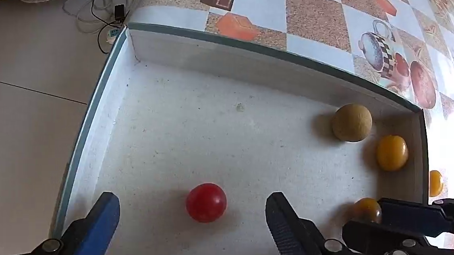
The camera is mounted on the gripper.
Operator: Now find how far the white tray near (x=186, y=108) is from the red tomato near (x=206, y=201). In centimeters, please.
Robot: 6
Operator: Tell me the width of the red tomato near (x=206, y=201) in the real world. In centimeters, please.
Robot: 2
